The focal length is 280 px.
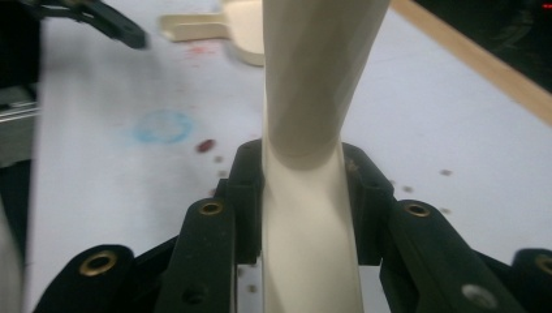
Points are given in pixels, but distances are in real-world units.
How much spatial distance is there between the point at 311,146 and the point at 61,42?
38.5cm

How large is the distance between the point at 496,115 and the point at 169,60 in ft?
1.25

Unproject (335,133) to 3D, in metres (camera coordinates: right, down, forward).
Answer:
(0.020, -0.007, 0.094)

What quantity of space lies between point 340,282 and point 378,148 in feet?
0.73

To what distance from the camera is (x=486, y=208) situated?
24.2 cm

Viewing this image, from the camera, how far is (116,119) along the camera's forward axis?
269 mm

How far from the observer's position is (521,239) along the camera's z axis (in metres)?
0.23

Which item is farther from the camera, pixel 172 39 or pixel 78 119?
pixel 172 39

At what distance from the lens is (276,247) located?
7.7 centimetres

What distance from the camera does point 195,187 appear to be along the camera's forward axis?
9.09 inches

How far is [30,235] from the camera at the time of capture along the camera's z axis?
19.8cm

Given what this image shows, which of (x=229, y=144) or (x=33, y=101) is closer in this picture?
(x=229, y=144)

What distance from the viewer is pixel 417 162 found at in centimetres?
26.7

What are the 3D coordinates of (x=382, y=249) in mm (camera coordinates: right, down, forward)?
(30, 26, 78)

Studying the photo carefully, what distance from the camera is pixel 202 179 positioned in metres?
0.24

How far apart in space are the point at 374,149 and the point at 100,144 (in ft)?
0.82

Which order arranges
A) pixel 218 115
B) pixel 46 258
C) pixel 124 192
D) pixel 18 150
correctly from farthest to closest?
pixel 18 150 → pixel 218 115 → pixel 124 192 → pixel 46 258

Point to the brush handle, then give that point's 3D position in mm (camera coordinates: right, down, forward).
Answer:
(313,78), at (10, -20, 73)
